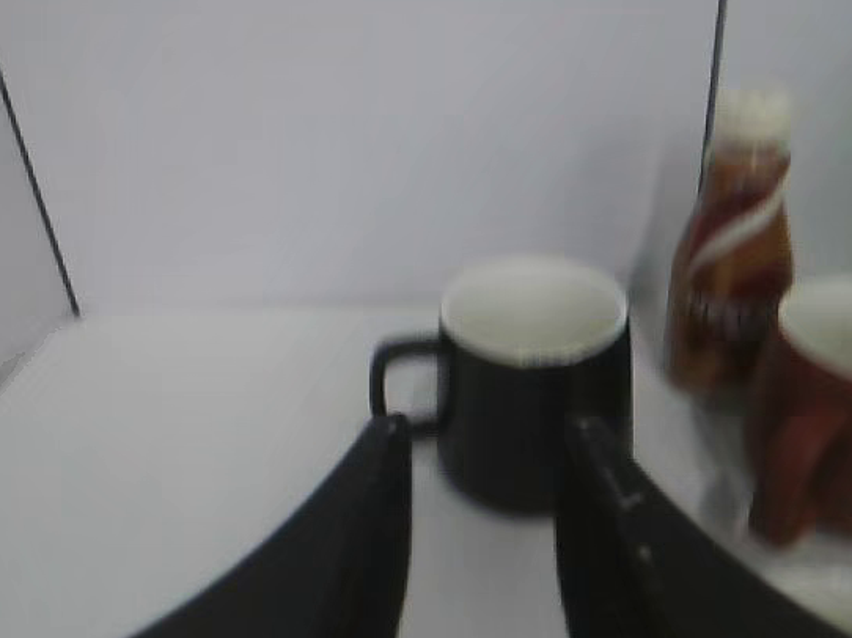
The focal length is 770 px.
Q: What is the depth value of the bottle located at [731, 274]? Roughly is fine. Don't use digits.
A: Three hundred sixty-two millimetres.
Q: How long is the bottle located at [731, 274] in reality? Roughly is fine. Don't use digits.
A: One hundred fifty-four millimetres.
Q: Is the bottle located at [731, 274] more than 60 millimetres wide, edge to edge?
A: No.
